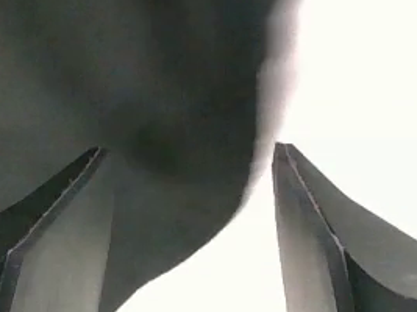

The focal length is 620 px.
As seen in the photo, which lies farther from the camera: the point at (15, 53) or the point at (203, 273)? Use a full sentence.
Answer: Looking at the point at (15, 53) and the point at (203, 273), the one further back is the point at (203, 273).
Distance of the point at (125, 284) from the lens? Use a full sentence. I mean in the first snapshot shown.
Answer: The point at (125, 284) has a depth from the camera of 22.8 centimetres.
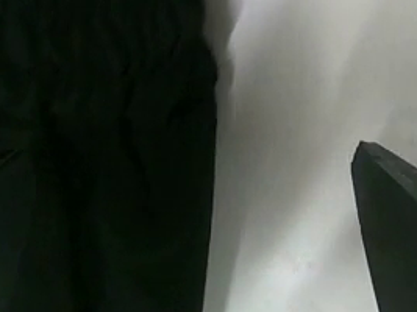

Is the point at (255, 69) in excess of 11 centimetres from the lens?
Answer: yes
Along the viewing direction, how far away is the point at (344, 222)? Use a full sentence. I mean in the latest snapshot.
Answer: The range from the camera to the point at (344, 222) is 18.3 centimetres.
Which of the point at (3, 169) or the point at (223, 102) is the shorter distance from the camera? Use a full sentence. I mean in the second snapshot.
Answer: Between the point at (3, 169) and the point at (223, 102), the one that comes first in depth is the point at (3, 169).
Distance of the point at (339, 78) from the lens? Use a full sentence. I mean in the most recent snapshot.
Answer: In camera coordinates, the point at (339, 78) has a depth of 16.0 centimetres.
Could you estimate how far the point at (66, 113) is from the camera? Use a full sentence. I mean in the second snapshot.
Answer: In camera coordinates, the point at (66, 113) has a depth of 17.2 centimetres.
